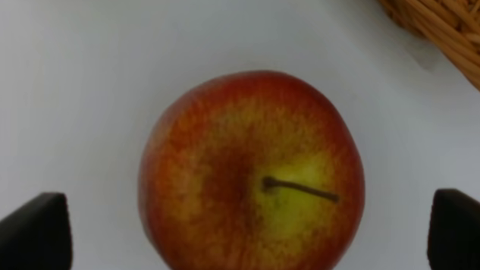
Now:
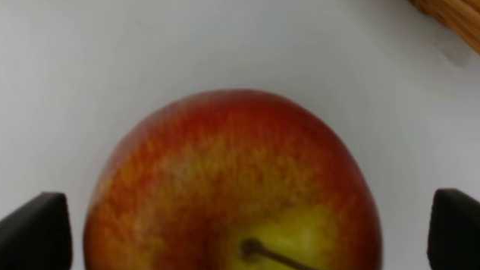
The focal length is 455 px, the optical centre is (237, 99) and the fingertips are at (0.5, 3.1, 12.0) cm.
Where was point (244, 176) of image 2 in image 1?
[269, 126]
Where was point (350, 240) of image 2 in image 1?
[342, 178]
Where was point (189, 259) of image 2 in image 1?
[229, 183]
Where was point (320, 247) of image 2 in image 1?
[320, 181]
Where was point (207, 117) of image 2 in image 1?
[243, 86]
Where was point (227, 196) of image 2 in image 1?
[256, 140]
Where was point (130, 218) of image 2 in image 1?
[187, 152]
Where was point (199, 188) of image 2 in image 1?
[237, 134]
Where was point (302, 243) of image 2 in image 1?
[307, 178]
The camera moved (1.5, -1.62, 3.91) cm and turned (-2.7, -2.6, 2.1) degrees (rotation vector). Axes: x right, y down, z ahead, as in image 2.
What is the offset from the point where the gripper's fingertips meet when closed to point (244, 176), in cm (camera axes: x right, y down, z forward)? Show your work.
Match in image 1: (269, 126)
Lens distortion: small
Corrected for the turn = (269, 126) rotated by (2.7, 2.6, -2.1) degrees = (290, 103)
Parallax in y = 103 − 176 = -73 px
Pixels from centre = 103 − 99 = 4 px
Depth = (focal length × move down − pixels from centre × move ahead) ÷ parallax = (455 × (-1.62) − 4 × 3.91) ÷ (-73) = (-737.1 − 15.64) ÷ (-73) = -752.74 ÷ (-73) = 10.3 cm
Right of the camera = (x − centre x) × depth ÷ focal length = (244 − 237) × 10.3 ÷ 455 = 0.2 cm
Down from the camera = (y − centre y) × depth ÷ focal length = (176 − 99) × 10.3 ÷ 455 = 1.7 cm
From the fingertips = (right, down, depth) − fingertips = (0.2, 1.7, 10.3) − (0.5, 3.1, 12.0) = (-0.3, -1.4, -1.7) cm
If I closed now, would that point be between the fingertips? no
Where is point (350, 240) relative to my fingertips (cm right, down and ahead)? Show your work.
Match in image 1: (342, 178)
Lens distortion: small
Corrected for the turn = (342, 178) rotated by (2.7, 2.6, -2.1) degrees = (366, 153)
Parallax in y = 153 − 240 = -87 px
Pixels from centre = 153 − 99 = 54 px
Depth = (focal length × move down − pixels from centre × move ahead) ÷ parallax = (455 × (-1.62) − 54 × 3.91) ÷ (-87) = (-737.1 − 211.14) ÷ (-87) = -948.24 ÷ (-87) = 10.9 cm
Right of the camera = (x − centre x) × depth ÷ focal length = (350 − 237) × 10.9 ÷ 455 = 2.7 cm
Down from the camera = (y − centre y) × depth ÷ focal length = (240 − 99) × 10.9 ÷ 455 = 3.4 cm
From the fingertips = (right, down, depth) − fingertips = (2.7, 3.4, 10.9) − (0.5, 3.1, 12.0) = (2.2, 0.3, -1.1) cm
If I closed now, would that point be between the fingertips? maybe
